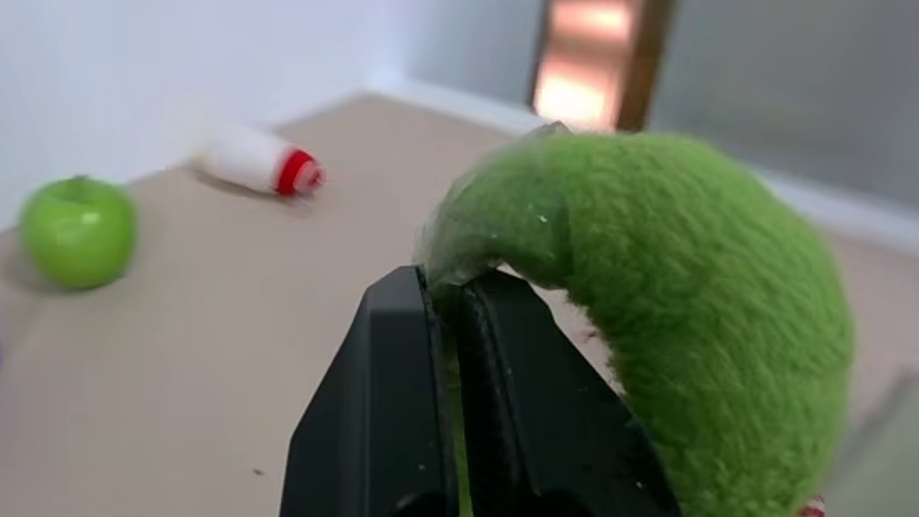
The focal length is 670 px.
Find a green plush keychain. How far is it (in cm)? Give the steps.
Pixel: (665, 319)
Edge pixels: (505, 146), (826, 469)
Size in pixels = √((826 − 505)² + (469 − 146)²) = 455 px
Real size ≈ 5.3 cm
Depth = focal length × real size / size in pixels = 670 × 5.3 / 455 = 7.8 cm
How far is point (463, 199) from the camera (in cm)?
9.0
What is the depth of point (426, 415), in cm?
6.4
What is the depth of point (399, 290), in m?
0.083
